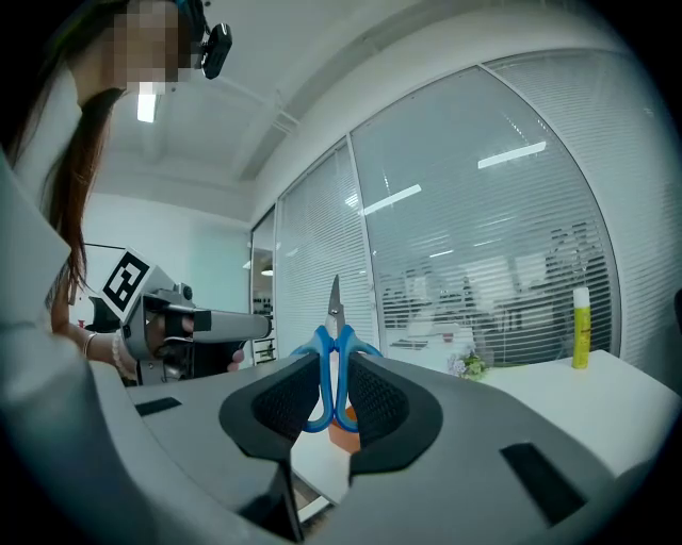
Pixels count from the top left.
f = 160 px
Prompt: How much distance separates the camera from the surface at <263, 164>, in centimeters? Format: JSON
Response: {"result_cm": 211.0}

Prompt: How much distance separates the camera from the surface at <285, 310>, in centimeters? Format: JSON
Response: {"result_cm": 131.6}

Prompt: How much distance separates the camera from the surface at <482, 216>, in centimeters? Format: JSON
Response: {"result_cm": 48.7}

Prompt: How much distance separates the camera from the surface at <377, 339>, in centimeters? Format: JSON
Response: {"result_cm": 73.1}

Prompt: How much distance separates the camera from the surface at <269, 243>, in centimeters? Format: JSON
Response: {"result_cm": 177.3}

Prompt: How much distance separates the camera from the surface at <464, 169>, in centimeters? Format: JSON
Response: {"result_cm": 52.4}

